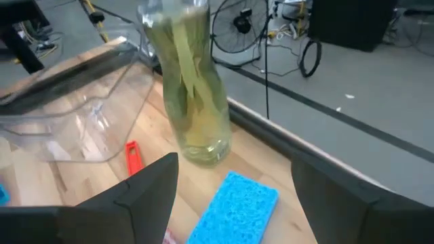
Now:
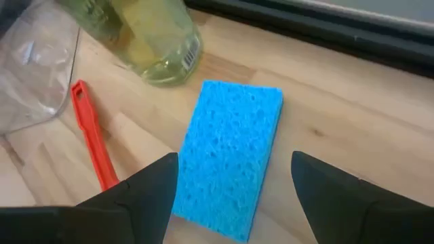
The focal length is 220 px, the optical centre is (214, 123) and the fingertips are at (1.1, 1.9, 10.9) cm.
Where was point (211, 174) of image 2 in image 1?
[223, 236]
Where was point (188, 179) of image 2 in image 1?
[205, 236]
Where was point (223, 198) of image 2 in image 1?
out of view
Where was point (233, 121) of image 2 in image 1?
[244, 203]
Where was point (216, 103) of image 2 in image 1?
[235, 188]
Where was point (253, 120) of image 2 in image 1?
[258, 206]
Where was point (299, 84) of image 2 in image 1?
[289, 191]
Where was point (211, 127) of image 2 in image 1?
[228, 203]
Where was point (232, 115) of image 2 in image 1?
[244, 199]
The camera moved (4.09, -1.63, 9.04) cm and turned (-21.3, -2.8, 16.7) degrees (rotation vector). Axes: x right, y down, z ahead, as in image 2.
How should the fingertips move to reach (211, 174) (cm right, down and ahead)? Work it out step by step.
Match in image 1: (223, 236)
Lens distortion: small
Without the rotation = (223, 236) rotated by (21.3, 2.8, -16.7) degrees = (250, 139)
Disparity in x = 250 - 211 = 39 px
Pixels from centre = 250 - 214 = 36 px
Depth = (focal length * move right - pixels from centre * move ahead) / disparity = (220 * 4.09 - 36 * 9.04) / 39 = (899.8 - 325.44) / 39 = 574.36 / 39 = 14.7 cm
Right of the camera = (x - centre x) * depth / focal length = (211 - 214) * 14.7 / 220 = -0.2 cm
Down from the camera = (y - centre y) * depth / focal length = (174 - 123) * 14.7 / 220 = 3.4 cm
From the fingertips = (right, down, depth) - fingertips = (-0.2, 3.4, 14.7) - (1.1, 1.9, 10.9) = (-1.3, 1.5, 3.8) cm
Would closing now pinch that exact spot? no
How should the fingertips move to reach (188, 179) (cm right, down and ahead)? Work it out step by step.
Match in image 1: (205, 236)
Lens distortion: small
Without the rotation = (205, 236) rotated by (21.3, 2.8, -16.7) degrees = (234, 143)
Disparity in x = 234 - 188 = 46 px
Pixels from centre = 234 - 214 = 20 px
Depth = (focal length * move right - pixels from centre * move ahead) / disparity = (220 * 4.09 - 20 * 9.04) / 46 = (899.8 - 180.8) / 46 = 719 / 46 = 15.6 cm
Right of the camera = (x - centre x) * depth / focal length = (188 - 214) * 15.6 / 220 = -1.8 cm
Down from the camera = (y - centre y) * depth / focal length = (179 - 123) * 15.6 / 220 = 4.0 cm
From the fingertips = (right, down, depth) - fingertips = (-1.8, 4.0, 15.6) - (1.1, 1.9, 10.9) = (-2.9, 2.1, 4.7) cm
Would closing now pinch that exact spot? no
